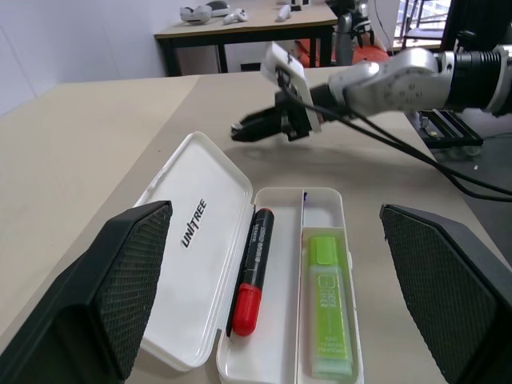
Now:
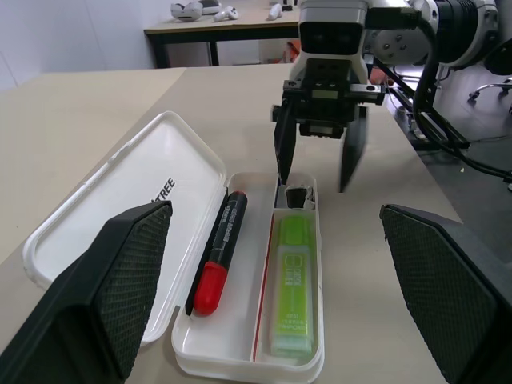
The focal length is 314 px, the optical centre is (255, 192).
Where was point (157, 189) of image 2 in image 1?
[191, 212]
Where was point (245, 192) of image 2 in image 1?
[271, 209]
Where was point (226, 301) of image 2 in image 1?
[263, 322]
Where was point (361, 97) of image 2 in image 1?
moved
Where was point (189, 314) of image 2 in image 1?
[228, 335]
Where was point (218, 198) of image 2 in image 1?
[247, 216]
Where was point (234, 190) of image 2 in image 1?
[261, 207]
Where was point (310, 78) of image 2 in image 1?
moved
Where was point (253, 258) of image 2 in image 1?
[286, 279]
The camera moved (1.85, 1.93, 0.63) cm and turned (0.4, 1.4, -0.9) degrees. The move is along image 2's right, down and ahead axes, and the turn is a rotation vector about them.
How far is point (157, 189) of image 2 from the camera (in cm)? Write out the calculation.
Same point in image 1: (191, 212)
Lens distortion: small
Corrected for the turn = (191, 212) rotated by (-0.4, -1.4, 0.9) degrees = (183, 213)
Disparity in x = 183 - 157 = 26 px
Pixels from centre = 183 - 255 = -72 px
Depth = (focal length * move right - pixels from centre * move ahead) / disparity = (314 * 1.85 - (-72) * 0.63) / 26 = (580.9 - (-45.36)) / 26 = 626.26 / 26 = 24.1 cm
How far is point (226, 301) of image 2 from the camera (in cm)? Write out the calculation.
Same point in image 1: (263, 322)
Lens distortion: small
Corrected for the turn = (263, 322) rotated by (-0.4, -1.4, 0.9) degrees = (253, 325)
Disparity in x = 253 - 226 = 27 px
Pixels from centre = 253 - 255 = -2 px
Depth = (focal length * move right - pixels from centre * move ahead) / disparity = (314 * 1.85 - (-2) * 0.63) / 27 = (580.9 - (-1.26)) / 27 = 582.16 / 27 = 21.6 cm
